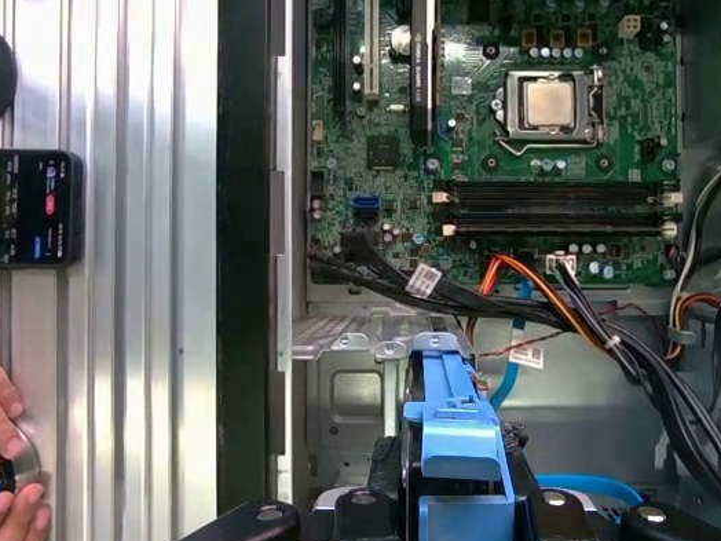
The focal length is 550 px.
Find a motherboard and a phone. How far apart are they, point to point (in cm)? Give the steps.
Motherboard: pixel (494, 61), depth ≈ 36.0 cm
Phone: pixel (29, 189), depth ≈ 36.1 cm
Gap in the image plane ≈ 32.2 cm
Depth gap = 36.1 - 36.0 = 0.1 cm
Distance = sqrt(gap in the image plane^2 + depth gap^2) = sqrt(32.2^2 + 0.1^2) = 32.2 cm
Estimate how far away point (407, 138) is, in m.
0.36
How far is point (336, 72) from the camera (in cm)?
35.5
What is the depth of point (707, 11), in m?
0.34
